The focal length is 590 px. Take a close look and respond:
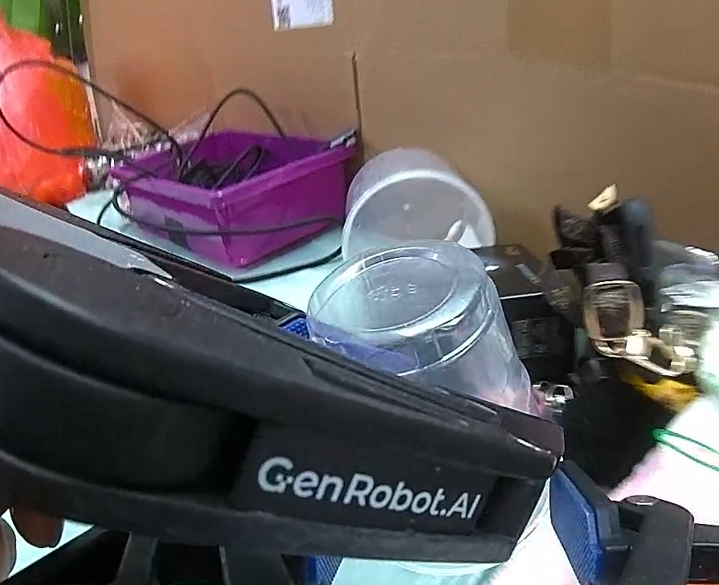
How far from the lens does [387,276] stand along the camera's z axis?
0.422 feet

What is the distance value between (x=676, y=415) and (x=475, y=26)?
283mm

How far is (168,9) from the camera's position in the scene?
0.629m

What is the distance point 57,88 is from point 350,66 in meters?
0.443

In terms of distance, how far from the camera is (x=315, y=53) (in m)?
0.484

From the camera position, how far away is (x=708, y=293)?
0.673 feet

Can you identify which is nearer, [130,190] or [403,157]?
[403,157]

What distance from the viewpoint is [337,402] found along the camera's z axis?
70 mm

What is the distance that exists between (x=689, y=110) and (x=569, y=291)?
5.50 inches

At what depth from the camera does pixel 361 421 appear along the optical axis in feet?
0.236

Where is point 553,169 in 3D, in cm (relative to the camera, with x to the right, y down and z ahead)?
(12.4, -8.2, 37.1)

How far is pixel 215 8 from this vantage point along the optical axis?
22.04 inches

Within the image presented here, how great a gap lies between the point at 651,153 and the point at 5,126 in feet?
2.182

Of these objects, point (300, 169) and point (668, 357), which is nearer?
point (668, 357)

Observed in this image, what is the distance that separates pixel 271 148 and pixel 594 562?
1.699ft

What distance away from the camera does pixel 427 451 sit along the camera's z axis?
0.260 ft

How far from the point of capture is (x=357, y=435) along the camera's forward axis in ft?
0.239

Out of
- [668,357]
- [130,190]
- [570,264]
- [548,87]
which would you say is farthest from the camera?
[130,190]

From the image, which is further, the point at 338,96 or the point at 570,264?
the point at 338,96

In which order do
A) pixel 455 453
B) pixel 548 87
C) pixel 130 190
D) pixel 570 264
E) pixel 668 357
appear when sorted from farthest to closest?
pixel 130 190 > pixel 548 87 > pixel 570 264 > pixel 668 357 > pixel 455 453

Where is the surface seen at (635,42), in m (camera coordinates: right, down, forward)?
(0.152, -0.146, 0.296)

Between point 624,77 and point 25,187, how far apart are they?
2.131ft

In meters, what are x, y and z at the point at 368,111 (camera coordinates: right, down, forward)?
(0.004, -0.145, 0.469)
